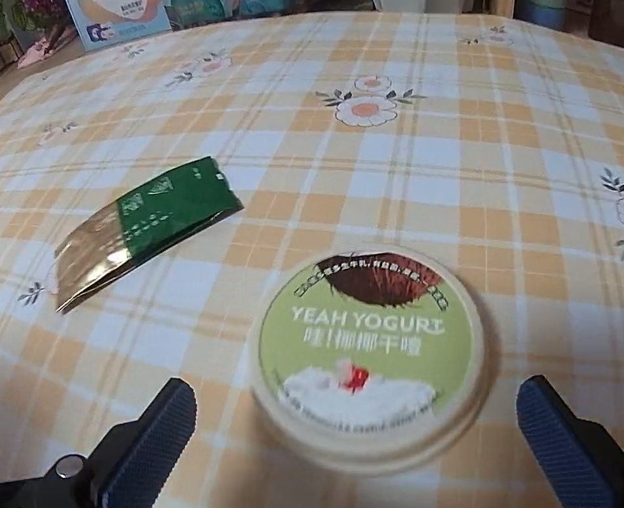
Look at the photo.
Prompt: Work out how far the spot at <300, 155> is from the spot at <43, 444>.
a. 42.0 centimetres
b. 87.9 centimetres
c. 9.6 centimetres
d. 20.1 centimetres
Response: d

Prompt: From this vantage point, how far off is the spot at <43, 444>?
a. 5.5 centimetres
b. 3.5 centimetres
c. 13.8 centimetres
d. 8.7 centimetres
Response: c

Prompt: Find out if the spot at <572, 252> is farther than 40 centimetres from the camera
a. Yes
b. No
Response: b

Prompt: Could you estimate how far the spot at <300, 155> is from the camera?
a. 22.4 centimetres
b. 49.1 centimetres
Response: a

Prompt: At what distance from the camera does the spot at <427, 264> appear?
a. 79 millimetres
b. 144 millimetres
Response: b

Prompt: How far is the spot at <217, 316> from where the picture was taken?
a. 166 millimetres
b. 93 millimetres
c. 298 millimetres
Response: a

